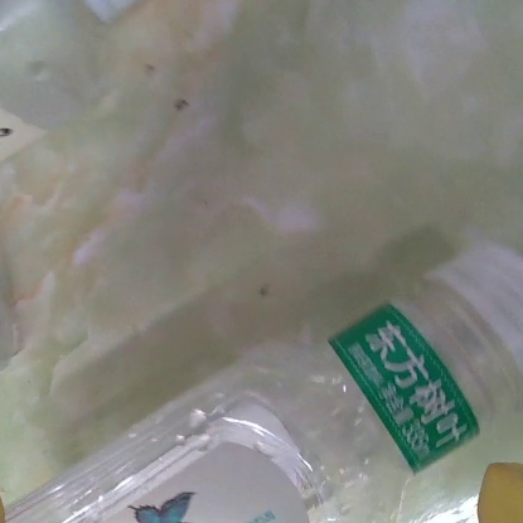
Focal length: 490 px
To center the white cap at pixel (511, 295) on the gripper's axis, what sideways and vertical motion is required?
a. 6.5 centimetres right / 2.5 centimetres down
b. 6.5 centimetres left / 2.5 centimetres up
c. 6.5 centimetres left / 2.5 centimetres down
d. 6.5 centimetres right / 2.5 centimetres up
d. 6.5 centimetres right / 2.5 centimetres up
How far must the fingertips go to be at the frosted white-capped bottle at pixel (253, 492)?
1.2 centimetres.
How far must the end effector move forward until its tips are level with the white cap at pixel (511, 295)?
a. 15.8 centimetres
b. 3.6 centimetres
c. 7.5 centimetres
b. 3.6 centimetres
